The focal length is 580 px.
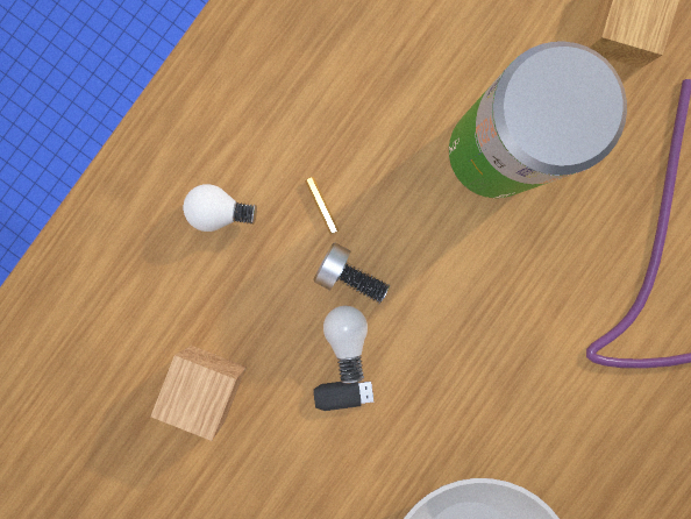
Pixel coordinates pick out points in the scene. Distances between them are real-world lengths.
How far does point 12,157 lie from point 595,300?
1341 millimetres

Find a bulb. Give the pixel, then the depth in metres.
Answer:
[347,340], 0.376 metres

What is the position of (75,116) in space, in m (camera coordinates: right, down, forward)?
(-0.627, -0.330, 1.320)

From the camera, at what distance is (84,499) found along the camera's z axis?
0.402 metres

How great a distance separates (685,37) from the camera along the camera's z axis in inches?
16.04

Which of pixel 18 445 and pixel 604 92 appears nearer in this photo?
pixel 604 92

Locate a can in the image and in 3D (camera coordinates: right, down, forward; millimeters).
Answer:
(540, 121), at (95, -67, 284)

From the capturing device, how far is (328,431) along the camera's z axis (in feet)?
1.328

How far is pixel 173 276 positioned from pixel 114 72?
110.0 cm

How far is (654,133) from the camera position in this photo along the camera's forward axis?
1.337 feet

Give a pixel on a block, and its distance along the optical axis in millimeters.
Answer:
[198,391], 361 millimeters

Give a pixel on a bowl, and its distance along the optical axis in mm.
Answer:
(467, 505), 403 mm

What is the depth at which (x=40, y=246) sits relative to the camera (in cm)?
40.1

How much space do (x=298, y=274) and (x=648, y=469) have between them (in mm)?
281

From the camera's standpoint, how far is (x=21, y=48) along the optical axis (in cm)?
131.7

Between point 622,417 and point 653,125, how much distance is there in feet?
0.673

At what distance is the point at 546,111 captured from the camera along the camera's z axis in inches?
11.16

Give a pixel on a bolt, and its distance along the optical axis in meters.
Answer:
(341, 270), 0.374 meters

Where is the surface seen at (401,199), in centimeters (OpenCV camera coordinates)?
(3.9, -4.2, 40.5)

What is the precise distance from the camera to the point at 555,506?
0.408 metres

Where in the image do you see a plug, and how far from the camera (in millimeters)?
[342, 395], 395 millimeters
